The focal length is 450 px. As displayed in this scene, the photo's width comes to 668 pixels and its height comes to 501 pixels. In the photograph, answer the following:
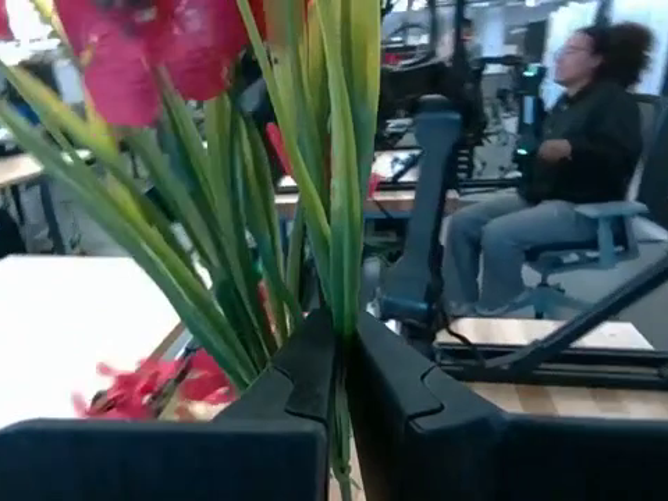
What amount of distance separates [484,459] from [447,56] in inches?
23.28

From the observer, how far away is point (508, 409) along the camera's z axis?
621 mm

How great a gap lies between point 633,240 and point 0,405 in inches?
84.85

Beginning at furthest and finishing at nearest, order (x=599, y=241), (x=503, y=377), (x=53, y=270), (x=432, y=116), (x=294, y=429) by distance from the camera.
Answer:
(x=599, y=241) > (x=53, y=270) > (x=503, y=377) > (x=432, y=116) > (x=294, y=429)

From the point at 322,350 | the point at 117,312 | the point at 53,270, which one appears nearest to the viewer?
the point at 322,350

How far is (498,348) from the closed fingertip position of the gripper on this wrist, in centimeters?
66.3

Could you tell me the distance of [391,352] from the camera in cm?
8.1

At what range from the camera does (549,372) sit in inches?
26.12

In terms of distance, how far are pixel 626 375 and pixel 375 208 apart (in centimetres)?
110.8

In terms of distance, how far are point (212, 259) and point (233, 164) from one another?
2.5 centimetres

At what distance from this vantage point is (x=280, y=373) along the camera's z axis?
71mm

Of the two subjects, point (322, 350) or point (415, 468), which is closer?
point (415, 468)

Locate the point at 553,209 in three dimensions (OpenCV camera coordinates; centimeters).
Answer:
(88.3, -16.6, 189.4)

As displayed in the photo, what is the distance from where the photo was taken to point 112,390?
0.649 m

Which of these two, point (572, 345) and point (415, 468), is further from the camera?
point (572, 345)

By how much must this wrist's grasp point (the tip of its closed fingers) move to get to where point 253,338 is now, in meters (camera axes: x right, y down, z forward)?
(-0.023, 0.004, 0.009)

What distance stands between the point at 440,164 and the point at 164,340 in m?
0.576

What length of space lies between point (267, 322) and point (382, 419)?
0.184 ft

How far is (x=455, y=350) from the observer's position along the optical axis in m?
0.713

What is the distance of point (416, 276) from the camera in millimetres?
633

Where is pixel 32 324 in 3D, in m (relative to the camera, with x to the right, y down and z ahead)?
(-0.626, 0.155, 0.883)

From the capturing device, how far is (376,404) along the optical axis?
0.072 meters

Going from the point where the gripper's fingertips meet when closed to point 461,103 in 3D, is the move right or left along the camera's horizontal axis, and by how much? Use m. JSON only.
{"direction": "right", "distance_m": 0.158}

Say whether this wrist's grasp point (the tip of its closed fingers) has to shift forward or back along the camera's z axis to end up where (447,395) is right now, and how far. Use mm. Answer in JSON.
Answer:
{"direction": "back", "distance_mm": 44}

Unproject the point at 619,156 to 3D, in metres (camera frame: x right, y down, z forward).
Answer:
(1.102, -0.363, 1.824)

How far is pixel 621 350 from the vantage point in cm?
70.3

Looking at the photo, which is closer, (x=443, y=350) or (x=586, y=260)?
(x=443, y=350)
